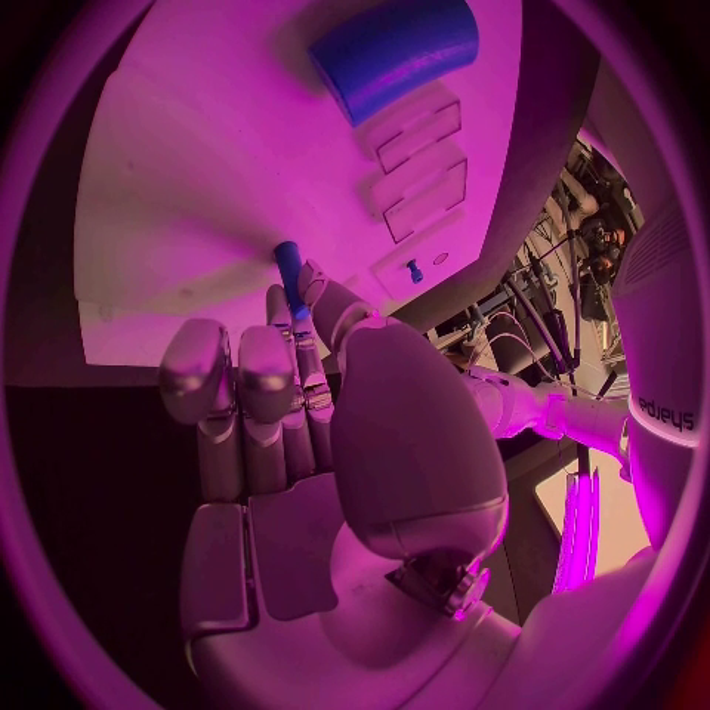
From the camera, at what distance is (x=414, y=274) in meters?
0.211

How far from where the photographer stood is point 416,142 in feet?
0.290

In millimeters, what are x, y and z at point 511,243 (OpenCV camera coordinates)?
(325, -179, 300)

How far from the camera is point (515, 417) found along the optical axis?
1.010 ft

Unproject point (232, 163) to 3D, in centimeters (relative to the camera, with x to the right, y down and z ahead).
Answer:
(-5.9, -7.7, 7.2)

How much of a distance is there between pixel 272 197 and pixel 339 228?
59 millimetres

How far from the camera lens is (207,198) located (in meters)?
0.079

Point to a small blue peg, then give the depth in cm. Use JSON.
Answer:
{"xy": [289, 272], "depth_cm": 12.3}

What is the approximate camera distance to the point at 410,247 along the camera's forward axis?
192 millimetres

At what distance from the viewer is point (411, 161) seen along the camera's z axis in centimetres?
9.8

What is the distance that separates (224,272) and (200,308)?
0.041 metres

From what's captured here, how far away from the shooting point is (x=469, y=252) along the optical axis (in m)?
0.267

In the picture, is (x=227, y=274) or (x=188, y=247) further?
(x=227, y=274)

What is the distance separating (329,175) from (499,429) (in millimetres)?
421

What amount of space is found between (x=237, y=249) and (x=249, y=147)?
0.060 metres

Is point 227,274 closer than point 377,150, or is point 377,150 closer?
point 377,150

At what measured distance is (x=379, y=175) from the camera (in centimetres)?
11.5

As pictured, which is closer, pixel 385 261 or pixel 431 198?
pixel 431 198
